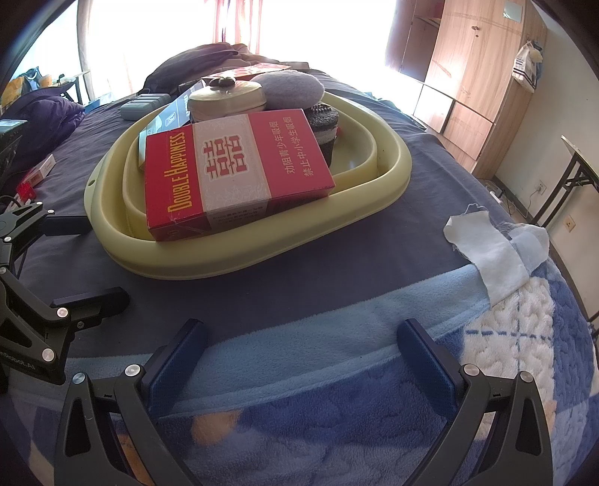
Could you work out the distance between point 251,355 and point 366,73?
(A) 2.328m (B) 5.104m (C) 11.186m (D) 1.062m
(A) 2.328m
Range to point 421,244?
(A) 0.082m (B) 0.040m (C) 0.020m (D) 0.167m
(D) 0.167m
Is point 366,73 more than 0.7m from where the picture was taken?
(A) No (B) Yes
(B) Yes
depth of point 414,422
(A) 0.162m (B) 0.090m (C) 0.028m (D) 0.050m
(B) 0.090m
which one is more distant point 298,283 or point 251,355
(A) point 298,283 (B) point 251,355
(A) point 298,283
